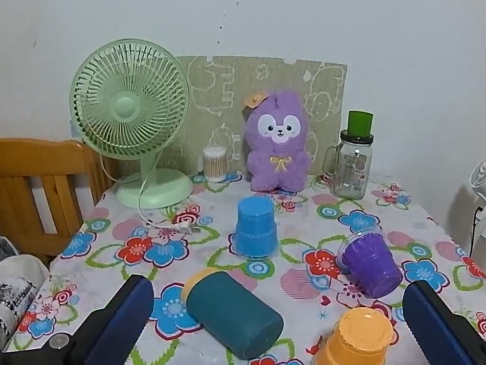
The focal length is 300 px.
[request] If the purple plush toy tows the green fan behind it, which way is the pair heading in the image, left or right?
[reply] right
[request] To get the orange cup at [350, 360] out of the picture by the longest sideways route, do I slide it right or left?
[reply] left
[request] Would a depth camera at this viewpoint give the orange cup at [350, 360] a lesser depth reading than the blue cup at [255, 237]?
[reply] yes
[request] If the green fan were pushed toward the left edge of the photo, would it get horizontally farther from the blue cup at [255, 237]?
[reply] yes
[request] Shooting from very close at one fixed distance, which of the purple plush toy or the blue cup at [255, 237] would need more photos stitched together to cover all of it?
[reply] the purple plush toy
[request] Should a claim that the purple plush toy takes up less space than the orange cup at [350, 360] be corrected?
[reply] yes
